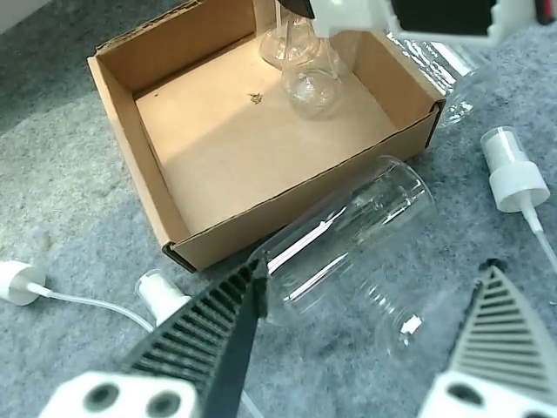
- Next: the spot at pixel (245, 222) or the spot at pixel (278, 137), which is closer to the camera?
- The spot at pixel (245, 222)
- Tell me which of the spot at pixel (28, 296) and the grey tabletop located at (70, 200) sits nearer to the lens.
- The spot at pixel (28, 296)
- Range to the cardboard box located at (218, 233)?
- 19.2 centimeters
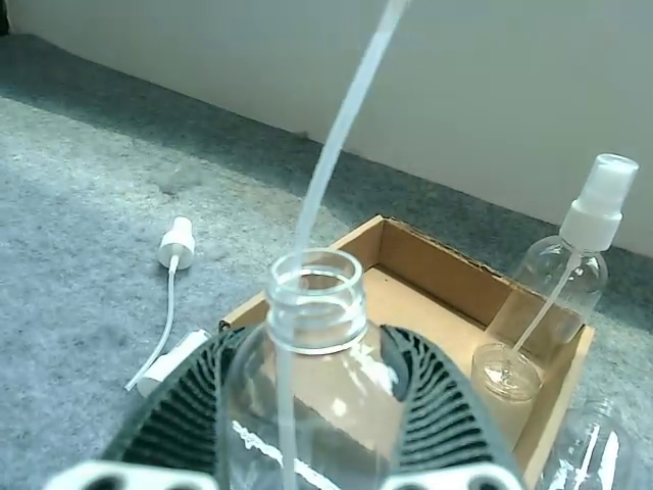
- Next: the open bottle located at (315, 301) or the cardboard box located at (440, 260), which is closer to the camera?
- The open bottle
- Tell me which of the spot at pixel (462, 79) and the spot at pixel (301, 307) sits nearer to the lens.
- The spot at pixel (301, 307)
- Range to the spot at pixel (420, 71)?
- 42.8 centimeters
